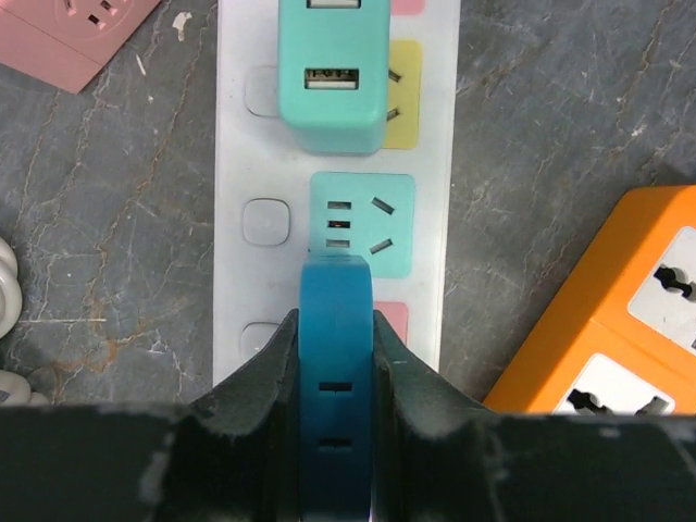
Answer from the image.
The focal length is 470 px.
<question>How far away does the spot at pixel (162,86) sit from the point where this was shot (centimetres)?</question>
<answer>18.2</answer>
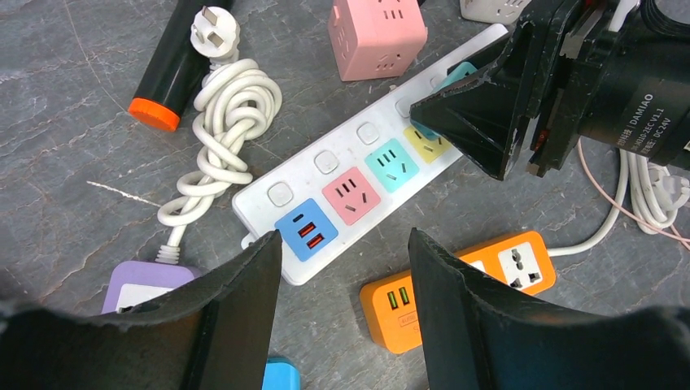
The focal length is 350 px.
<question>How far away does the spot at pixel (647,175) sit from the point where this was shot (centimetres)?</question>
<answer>34.5</answer>
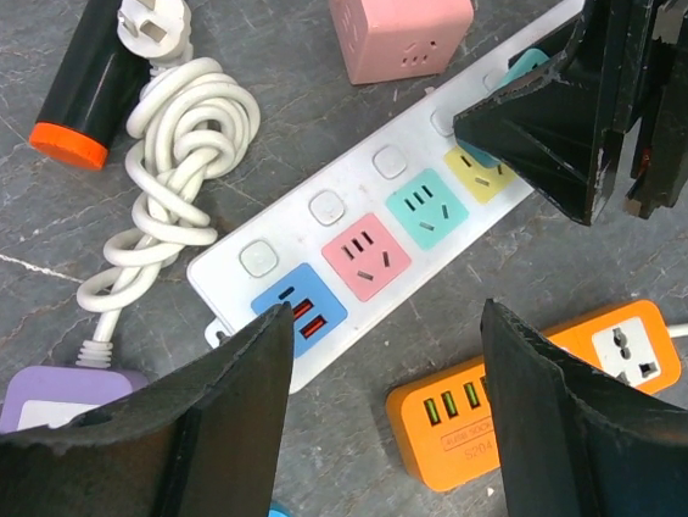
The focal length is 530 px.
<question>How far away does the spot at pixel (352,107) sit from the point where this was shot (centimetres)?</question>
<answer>31.1</answer>
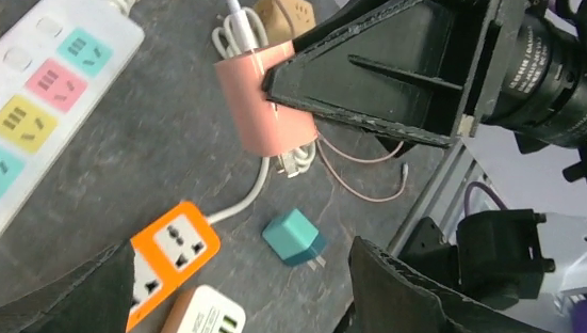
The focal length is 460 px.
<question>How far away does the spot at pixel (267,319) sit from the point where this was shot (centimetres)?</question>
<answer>40.0</answer>
